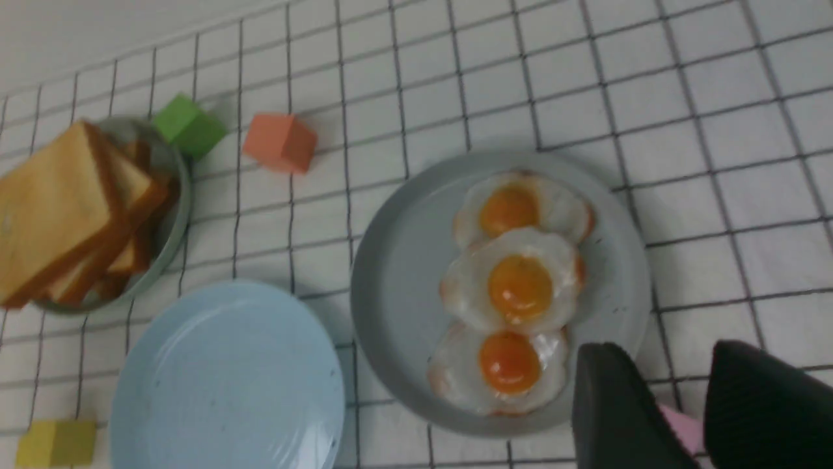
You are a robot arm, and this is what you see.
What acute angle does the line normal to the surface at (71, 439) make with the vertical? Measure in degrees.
88°
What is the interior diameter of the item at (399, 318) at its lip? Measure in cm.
17.0 cm
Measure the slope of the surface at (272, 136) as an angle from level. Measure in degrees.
1°
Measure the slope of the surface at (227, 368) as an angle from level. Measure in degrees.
1°
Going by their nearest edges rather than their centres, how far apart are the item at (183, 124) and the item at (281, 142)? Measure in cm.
5.3 cm
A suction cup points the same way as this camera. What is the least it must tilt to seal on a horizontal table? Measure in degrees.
29°
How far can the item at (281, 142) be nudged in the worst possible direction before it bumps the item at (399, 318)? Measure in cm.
8.3 cm
